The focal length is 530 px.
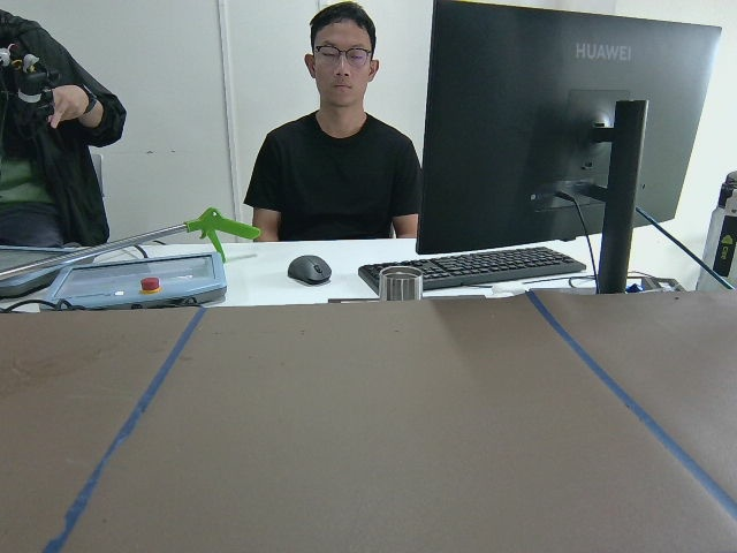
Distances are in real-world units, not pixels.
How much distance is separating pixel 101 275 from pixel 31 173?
2.380ft

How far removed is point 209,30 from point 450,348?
2.218 meters

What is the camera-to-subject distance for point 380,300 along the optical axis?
702mm

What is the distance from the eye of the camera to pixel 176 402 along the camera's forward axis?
17.31 inches

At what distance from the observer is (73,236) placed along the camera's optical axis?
1561 millimetres

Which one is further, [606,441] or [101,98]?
[101,98]

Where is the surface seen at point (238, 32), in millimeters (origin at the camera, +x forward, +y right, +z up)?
(2294, -564, 1042)

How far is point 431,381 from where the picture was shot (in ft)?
1.530

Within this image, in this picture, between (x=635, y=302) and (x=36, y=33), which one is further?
(x=36, y=33)

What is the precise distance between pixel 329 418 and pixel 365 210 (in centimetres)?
114.3

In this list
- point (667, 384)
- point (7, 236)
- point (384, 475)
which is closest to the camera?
point (384, 475)

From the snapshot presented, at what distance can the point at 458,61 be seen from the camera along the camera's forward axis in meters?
0.644

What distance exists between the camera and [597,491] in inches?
13.24

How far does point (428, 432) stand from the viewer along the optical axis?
1.301 ft

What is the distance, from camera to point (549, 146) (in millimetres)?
741

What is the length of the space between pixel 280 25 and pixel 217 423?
2243mm

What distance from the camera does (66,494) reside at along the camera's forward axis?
13.28 inches

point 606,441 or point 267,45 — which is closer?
point 606,441

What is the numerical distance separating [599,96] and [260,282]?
26.00 inches

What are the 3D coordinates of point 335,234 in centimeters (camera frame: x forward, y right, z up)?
(152.9, -9.8, 11.6)

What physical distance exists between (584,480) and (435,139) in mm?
448

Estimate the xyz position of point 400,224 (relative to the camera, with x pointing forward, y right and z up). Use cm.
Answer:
(155.3, 8.8, 14.8)

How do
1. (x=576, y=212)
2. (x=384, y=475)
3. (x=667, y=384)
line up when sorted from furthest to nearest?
(x=576, y=212) > (x=667, y=384) > (x=384, y=475)
